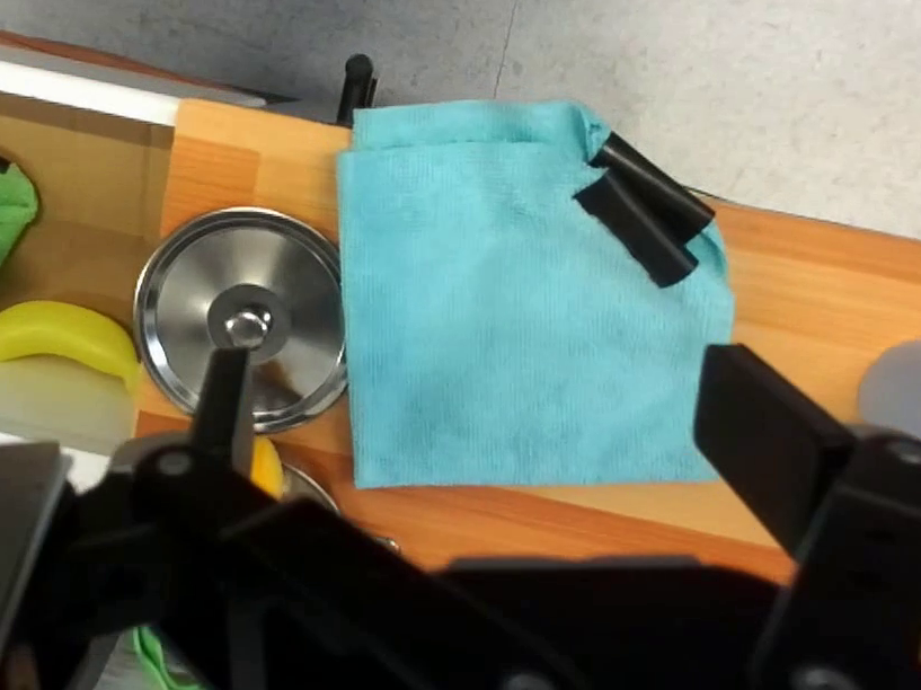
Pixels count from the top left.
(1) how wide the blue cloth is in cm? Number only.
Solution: 15.4
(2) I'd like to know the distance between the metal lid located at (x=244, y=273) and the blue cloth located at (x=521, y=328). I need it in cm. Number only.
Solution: 12.0
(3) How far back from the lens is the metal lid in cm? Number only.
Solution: 35.5
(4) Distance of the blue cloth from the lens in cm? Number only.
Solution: 34.4
